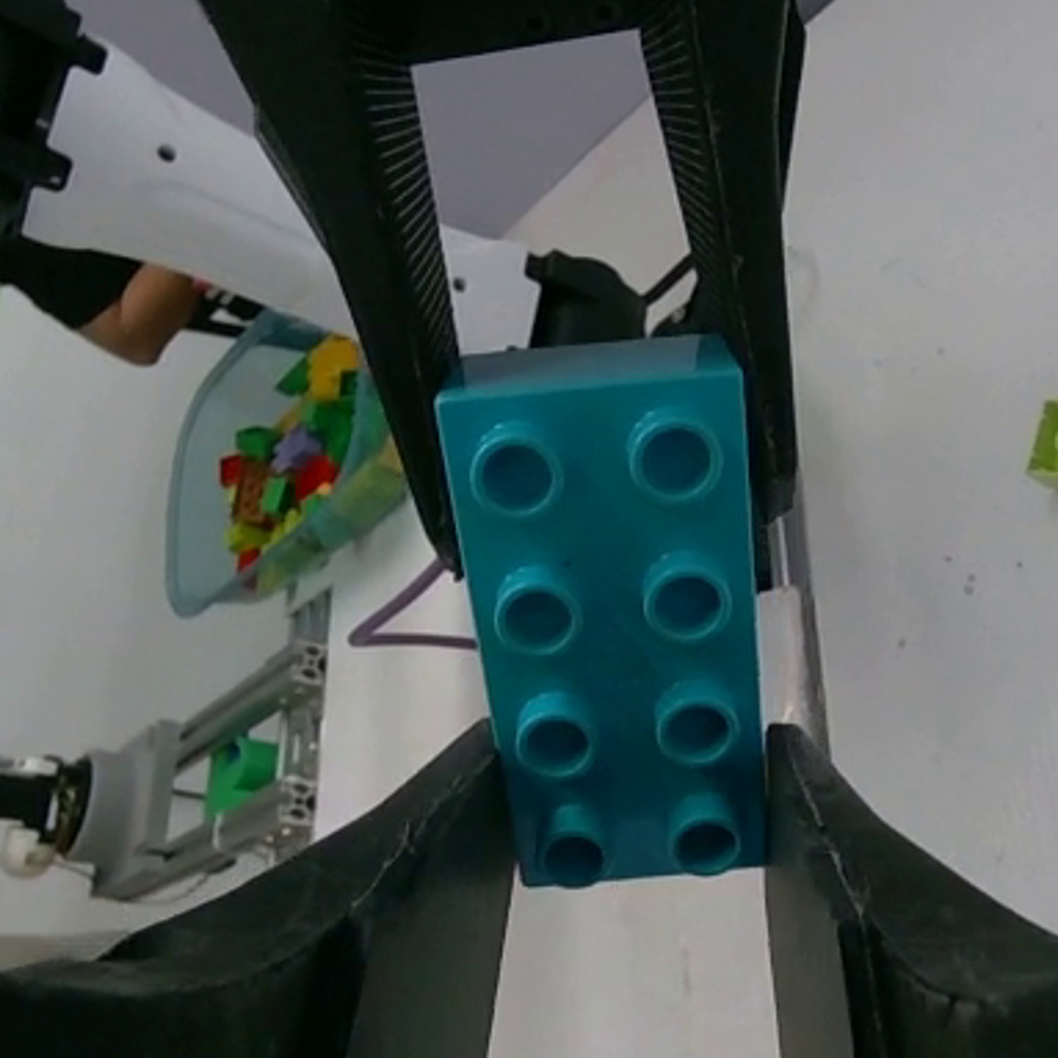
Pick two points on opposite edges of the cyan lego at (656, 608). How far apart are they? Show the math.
Actual size ≈ 3.0 cm
Opposite edges: (475, 625), (756, 600)
Size in pixels = √((756 − 475)² + (625 − 600)²) = 282 px
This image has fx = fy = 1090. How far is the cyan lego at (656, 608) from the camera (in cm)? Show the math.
Distance = focal length × actual size / size in pixels = 1090 × 3.0 / 282 = 11.6 cm
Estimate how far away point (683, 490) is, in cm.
11.2
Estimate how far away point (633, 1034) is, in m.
0.54
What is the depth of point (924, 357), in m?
0.51
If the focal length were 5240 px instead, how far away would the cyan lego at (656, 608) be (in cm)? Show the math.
Distance = focal length × actual size / size in pixels = 5240 × 3.0 / 282 = 55.7 cm
